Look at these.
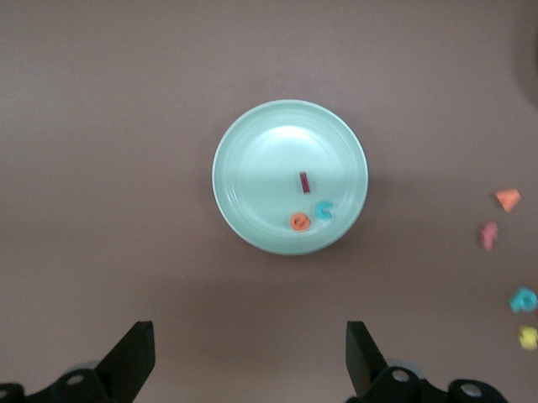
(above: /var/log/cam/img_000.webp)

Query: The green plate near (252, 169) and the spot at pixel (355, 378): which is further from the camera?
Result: The green plate near (252, 169)
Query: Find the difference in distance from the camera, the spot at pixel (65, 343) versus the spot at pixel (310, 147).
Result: 4.6 inches
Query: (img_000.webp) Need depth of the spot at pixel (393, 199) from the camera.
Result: 17.1 inches
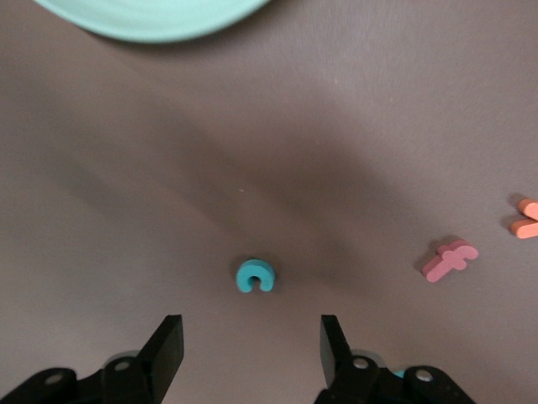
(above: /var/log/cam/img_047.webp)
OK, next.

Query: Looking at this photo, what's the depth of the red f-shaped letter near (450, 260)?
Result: 7.8 inches
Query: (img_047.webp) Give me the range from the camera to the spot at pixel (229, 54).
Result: 6.9 inches
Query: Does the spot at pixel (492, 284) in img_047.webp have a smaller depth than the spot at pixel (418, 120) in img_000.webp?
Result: Yes
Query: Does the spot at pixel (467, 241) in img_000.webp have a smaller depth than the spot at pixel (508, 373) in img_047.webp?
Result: No
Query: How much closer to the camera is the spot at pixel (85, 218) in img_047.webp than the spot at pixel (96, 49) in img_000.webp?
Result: 8.2 inches
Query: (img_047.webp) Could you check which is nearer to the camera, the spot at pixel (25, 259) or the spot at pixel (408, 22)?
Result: The spot at pixel (408, 22)
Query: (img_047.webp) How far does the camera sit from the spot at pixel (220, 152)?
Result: 7.7 inches
